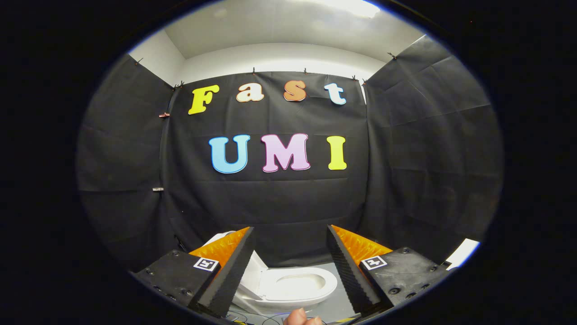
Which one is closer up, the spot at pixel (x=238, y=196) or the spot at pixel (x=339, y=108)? The spot at pixel (x=238, y=196).
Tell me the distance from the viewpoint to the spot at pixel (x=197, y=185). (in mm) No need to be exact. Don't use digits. Nine hundred thirty-two millimetres.
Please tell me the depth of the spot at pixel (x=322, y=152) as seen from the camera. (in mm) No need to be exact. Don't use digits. One thousand one hundred four millimetres.
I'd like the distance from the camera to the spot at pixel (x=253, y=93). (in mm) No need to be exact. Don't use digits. One thousand sixty-seven millimetres.
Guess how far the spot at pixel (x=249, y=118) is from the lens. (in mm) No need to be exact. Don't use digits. One thousand forty-one millimetres.
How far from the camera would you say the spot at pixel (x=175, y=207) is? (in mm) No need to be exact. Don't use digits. Eight hundred ninety-four millimetres.
